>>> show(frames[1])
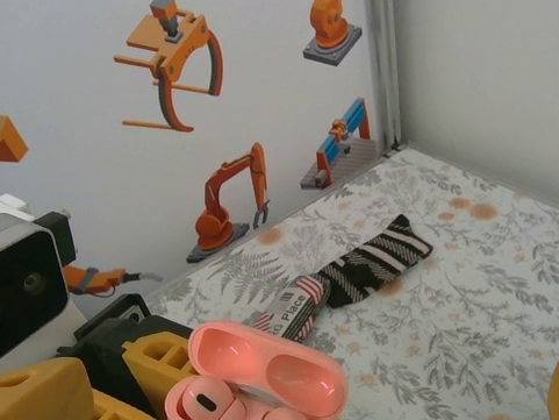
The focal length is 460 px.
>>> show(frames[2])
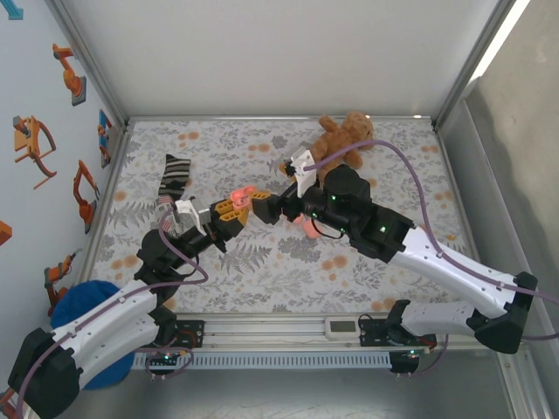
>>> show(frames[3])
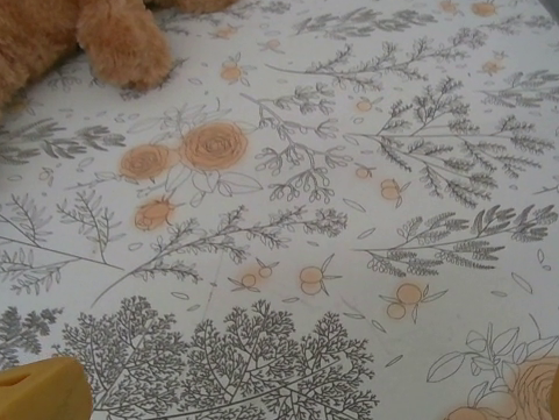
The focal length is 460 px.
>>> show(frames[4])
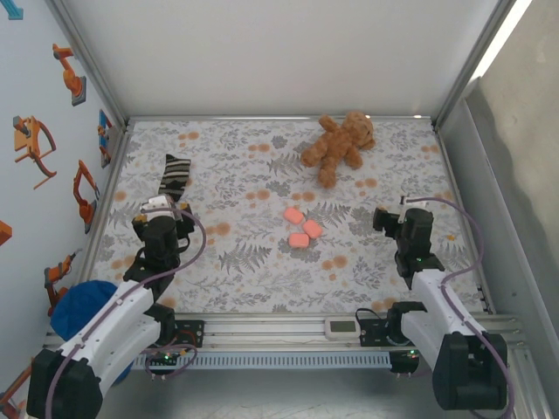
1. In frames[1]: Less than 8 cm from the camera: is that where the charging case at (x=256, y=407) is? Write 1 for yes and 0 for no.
0
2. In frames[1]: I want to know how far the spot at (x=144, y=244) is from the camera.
73.8 cm.
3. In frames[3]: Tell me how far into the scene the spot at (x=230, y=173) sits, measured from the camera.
26.4 cm.
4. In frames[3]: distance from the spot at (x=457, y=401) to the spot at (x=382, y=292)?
5.7 cm.
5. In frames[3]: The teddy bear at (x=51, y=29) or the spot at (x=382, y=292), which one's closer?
The spot at (x=382, y=292).
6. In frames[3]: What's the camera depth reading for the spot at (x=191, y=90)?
30.7 cm.
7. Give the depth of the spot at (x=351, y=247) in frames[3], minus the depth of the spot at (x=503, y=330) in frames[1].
-27.1 cm.
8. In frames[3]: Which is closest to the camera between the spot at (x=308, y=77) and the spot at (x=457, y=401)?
The spot at (x=457, y=401).
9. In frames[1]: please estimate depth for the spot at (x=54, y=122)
60.0 cm.
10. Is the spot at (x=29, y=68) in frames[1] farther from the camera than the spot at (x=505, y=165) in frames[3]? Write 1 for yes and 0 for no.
1
